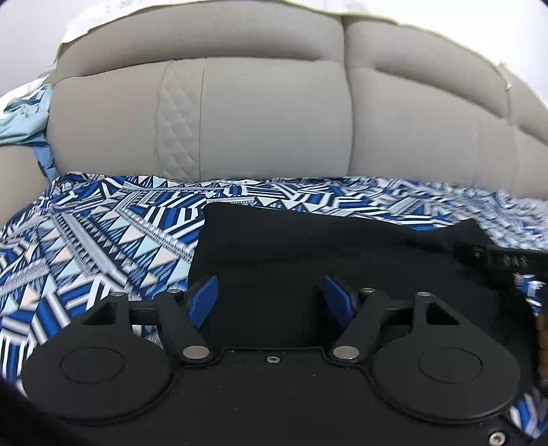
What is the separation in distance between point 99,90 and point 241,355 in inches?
21.06

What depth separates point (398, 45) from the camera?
1.423 feet

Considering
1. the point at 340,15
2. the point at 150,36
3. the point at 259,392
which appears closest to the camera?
the point at 259,392

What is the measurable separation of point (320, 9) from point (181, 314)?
23.38 inches

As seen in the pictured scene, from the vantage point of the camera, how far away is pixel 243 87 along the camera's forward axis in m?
0.41

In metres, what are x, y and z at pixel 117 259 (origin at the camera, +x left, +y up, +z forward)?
(0.156, -0.042, 0.220)

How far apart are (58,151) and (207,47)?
37.1cm

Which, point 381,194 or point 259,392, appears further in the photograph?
point 381,194

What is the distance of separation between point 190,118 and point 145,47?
0.650 ft

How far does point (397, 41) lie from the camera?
16.98 inches

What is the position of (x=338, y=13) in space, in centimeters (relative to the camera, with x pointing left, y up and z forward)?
(-14.5, 44.9, 41.5)

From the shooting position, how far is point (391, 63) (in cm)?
45.2

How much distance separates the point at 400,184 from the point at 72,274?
0.55 m

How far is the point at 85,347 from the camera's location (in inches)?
2.00

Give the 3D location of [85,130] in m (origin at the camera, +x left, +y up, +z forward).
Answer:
(0.366, 0.169, 0.377)

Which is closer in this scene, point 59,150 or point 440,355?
point 440,355

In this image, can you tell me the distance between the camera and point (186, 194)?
1.177ft

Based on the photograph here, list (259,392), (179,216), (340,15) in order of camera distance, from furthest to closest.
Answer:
(340,15) → (179,216) → (259,392)

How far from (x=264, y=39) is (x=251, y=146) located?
22.1cm

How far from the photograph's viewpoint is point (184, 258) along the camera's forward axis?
0.23 meters

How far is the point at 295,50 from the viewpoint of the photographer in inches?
16.84

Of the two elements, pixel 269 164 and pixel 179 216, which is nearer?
pixel 179 216

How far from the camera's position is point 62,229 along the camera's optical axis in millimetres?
246
